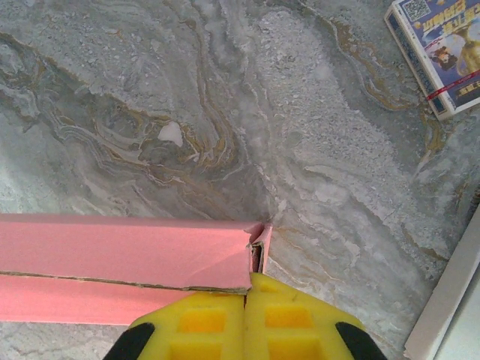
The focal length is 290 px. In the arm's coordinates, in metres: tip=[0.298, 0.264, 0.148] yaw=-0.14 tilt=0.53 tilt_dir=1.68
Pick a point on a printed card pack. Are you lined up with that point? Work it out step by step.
Printed card pack: at (439, 52)
Going straight down, the gripper lands at: (268, 239)
Gap right in the picture ≈ 0.119 m
Gap up in the picture ≈ 0.126 m
Picture right, in the arm's axes = (cos(yaw), sin(yaw)) = (cos(-0.14), sin(-0.14)) = (0.990, -0.140)
Picture up, in the arm's axes = (-sin(yaw), cos(yaw)) = (0.140, 0.990)
Move = gap right × picture right + gap up × picture up = 0.119 × (0.990, -0.140) + 0.126 × (0.140, 0.990) = (0.135, 0.108) m
New position = tip + move = (0.298, 0.264) + (0.135, 0.108) = (0.433, 0.372) m
Length of the move = √(0.135² + 0.108²) = 0.173 m
Lined up (within 0.02 m)? 0.173 ≥ 0.02, so no
